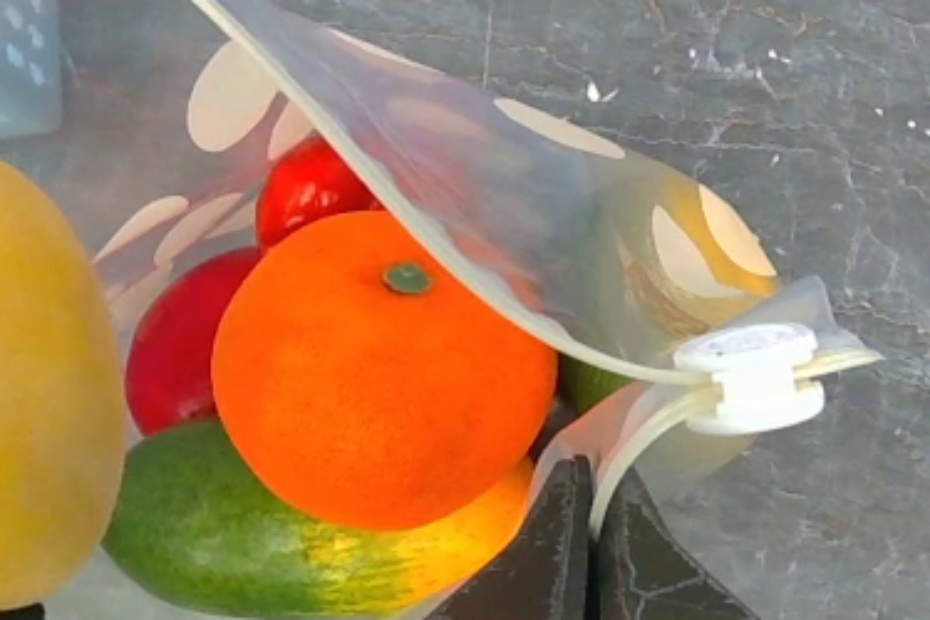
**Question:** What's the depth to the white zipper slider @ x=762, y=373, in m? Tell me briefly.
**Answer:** About 0.104 meters.

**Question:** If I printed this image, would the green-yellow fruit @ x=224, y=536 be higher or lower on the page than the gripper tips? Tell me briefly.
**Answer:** In the image, the green-yellow fruit @ x=224, y=536 appears lower than the gripper tips.

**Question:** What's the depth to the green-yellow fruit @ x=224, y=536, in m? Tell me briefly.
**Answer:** About 0.236 meters.

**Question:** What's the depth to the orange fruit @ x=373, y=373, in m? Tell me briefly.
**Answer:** About 0.201 meters.

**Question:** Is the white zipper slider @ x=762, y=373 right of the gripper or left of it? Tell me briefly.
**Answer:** Easy: right.

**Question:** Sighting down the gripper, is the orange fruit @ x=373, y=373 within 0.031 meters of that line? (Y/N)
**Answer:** N

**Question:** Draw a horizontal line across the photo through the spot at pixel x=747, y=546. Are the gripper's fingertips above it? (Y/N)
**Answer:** Y.

